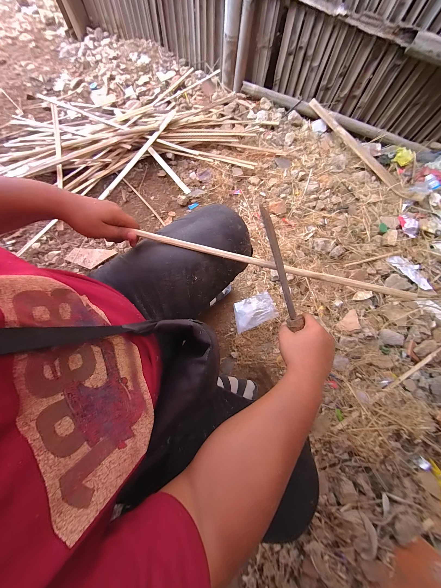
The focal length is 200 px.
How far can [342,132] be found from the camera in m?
1.027

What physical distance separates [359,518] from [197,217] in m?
0.906

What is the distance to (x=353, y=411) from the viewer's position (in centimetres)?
66.0

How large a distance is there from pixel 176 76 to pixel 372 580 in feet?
6.833

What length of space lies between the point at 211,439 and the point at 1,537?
209 mm

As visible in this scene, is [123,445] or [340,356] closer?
[123,445]

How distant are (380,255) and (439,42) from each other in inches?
31.08

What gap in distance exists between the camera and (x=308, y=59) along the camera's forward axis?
0.927m

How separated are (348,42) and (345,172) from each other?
47.5cm

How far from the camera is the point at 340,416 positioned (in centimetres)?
66.4

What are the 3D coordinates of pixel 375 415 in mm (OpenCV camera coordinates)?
(488, 384, 641)

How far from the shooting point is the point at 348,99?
3.256 ft

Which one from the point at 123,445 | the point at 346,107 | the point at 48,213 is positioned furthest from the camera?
the point at 346,107

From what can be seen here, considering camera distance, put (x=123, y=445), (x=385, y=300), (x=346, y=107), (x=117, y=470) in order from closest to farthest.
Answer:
(x=117, y=470) < (x=123, y=445) < (x=385, y=300) < (x=346, y=107)

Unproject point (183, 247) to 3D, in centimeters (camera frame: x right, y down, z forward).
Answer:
(-7.3, -9.0, 39.8)

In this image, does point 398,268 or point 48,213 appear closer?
point 48,213

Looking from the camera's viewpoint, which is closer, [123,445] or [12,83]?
[123,445]

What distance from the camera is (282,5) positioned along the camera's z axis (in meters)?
0.829

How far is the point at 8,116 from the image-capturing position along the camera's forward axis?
1.042 m

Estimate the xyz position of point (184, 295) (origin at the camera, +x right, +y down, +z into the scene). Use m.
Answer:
(-0.073, 0.004, 0.413)

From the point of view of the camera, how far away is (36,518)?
0.465 feet

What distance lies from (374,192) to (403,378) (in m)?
0.813

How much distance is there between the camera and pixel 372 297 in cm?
80.5
